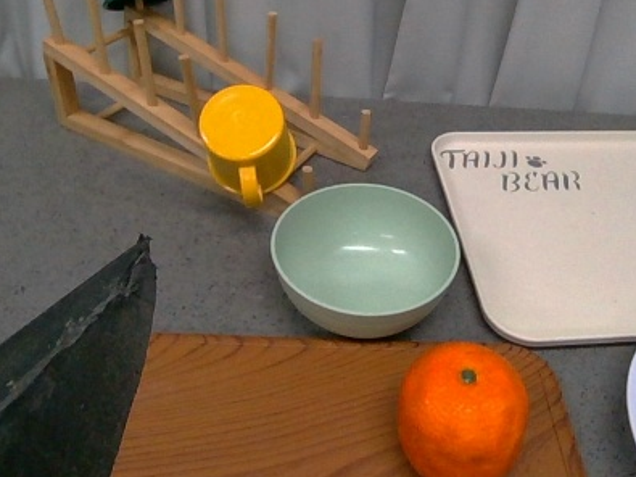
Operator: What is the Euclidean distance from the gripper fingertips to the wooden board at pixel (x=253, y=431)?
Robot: 0.325 meters.
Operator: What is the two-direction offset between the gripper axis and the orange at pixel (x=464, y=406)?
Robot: Right 0.045 meters, down 0.213 meters.
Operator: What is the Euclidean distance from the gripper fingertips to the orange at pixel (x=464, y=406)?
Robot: 0.260 meters.
